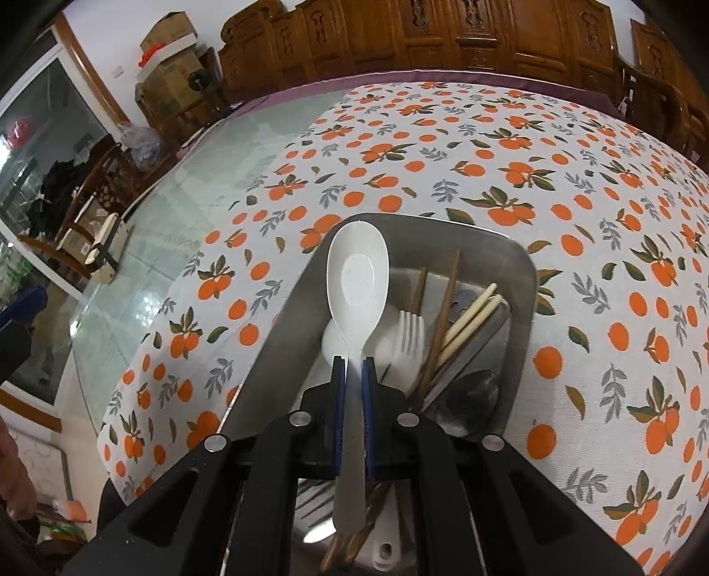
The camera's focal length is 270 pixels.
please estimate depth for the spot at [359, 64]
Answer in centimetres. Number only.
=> 89.4
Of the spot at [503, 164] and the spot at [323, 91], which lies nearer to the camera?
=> spot at [503, 164]
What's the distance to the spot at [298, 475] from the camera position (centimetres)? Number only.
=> 6.4
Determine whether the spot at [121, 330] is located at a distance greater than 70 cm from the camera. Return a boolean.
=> False
